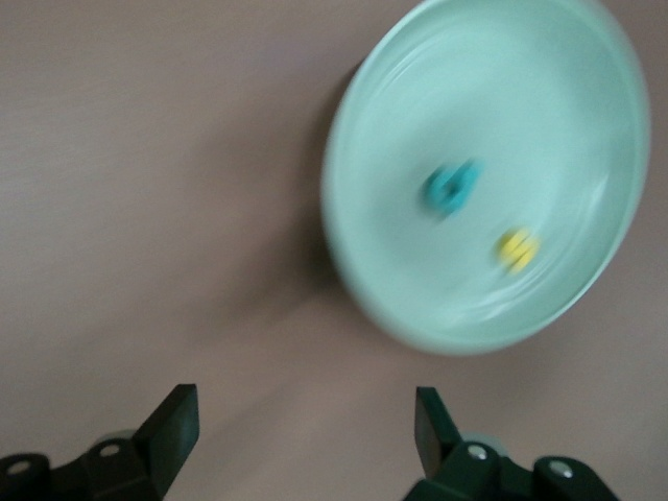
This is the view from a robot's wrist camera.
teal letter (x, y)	(453, 187)
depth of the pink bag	not in frame
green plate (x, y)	(522, 94)
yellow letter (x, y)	(516, 248)
